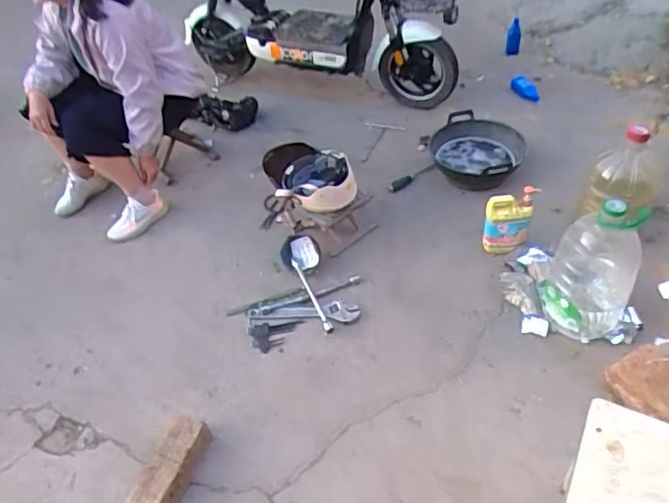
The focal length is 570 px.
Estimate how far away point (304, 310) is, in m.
1.816
